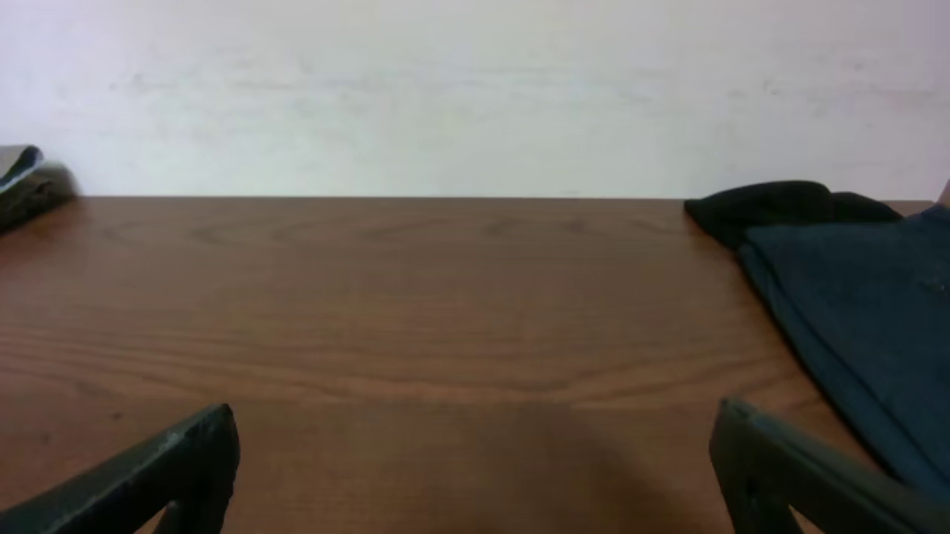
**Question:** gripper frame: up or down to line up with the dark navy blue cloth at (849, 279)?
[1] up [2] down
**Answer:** 2

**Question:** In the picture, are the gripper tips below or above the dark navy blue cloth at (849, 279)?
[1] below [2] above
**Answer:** 1

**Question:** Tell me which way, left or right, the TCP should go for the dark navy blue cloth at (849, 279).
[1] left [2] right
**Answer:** 2

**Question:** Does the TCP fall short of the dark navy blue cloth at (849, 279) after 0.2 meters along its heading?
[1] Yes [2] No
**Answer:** 1

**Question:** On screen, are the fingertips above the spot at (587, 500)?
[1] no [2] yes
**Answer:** 2

